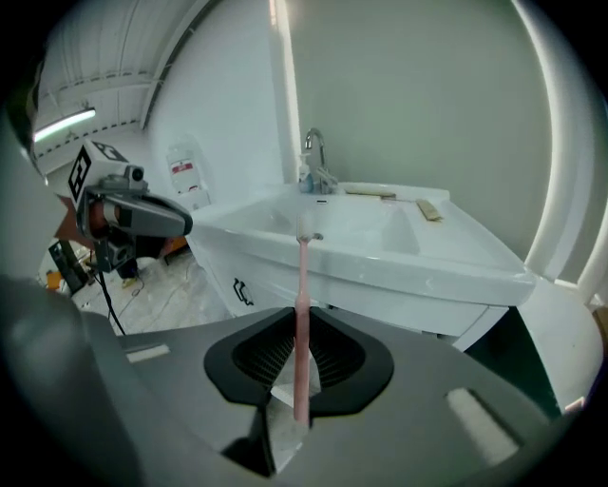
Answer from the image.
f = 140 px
Between the surface at 225,260 and the surface at 389,129, the nearer to the camera turns out to be the surface at 225,260.
Along the camera's viewing axis, the surface at 290,286 is 31.6 centimetres out.
The distance from the camera to the surface at 393,296 is 19.4 centimetres.
The distance between the lens and the surface at 230,297 is 61.9 centimetres.
